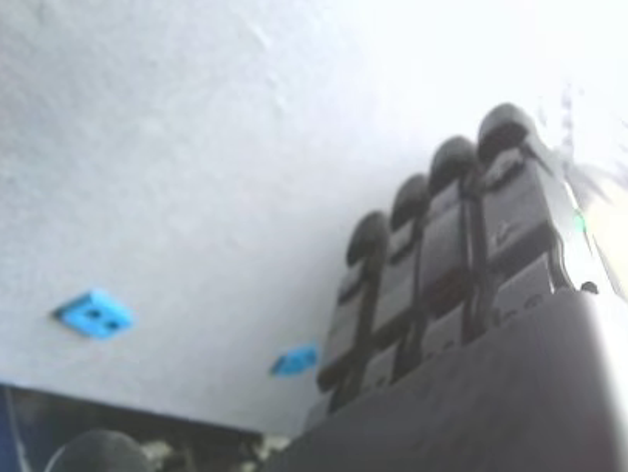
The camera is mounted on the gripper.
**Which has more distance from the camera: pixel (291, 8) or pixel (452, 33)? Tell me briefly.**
For pixel (452, 33) versus pixel (291, 8), the deeper object is pixel (452, 33).

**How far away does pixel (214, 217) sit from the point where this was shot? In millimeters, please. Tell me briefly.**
The camera sees pixel (214, 217) at a depth of 337 mm.

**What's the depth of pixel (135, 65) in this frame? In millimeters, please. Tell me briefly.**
The distance from the camera to pixel (135, 65) is 245 mm.

